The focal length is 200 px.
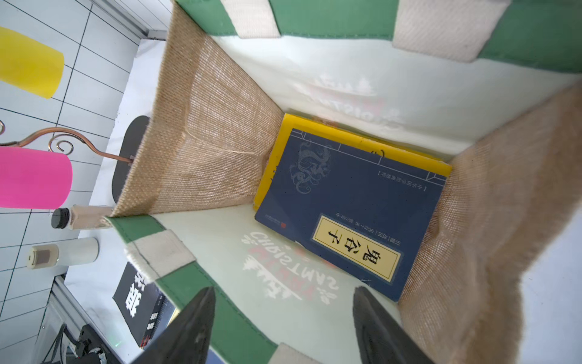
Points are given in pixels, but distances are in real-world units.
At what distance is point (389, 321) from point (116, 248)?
0.646m

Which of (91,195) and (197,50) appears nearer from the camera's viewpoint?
(197,50)

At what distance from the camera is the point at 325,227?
25.5cm

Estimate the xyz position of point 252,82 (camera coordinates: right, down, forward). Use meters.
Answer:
(-0.036, -0.109, 0.240)

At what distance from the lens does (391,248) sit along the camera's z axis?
0.740 feet

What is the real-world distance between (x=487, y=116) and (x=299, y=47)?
129 millimetres

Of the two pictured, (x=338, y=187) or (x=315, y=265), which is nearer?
(x=315, y=265)

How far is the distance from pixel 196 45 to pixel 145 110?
469 mm

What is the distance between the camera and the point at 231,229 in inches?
9.27

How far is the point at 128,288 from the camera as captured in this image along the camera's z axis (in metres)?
0.425

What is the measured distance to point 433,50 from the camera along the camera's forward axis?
4.00 inches

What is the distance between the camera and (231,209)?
28.1 cm

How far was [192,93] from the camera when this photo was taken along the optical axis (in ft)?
0.603

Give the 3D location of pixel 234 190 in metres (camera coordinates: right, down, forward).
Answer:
(-0.066, 0.011, 0.276)

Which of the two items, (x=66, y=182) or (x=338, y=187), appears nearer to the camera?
(x=338, y=187)

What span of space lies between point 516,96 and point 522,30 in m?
0.043

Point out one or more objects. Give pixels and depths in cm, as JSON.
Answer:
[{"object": "navy book", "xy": [346, 205], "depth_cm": 24.9}]

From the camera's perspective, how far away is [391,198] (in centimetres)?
23.1
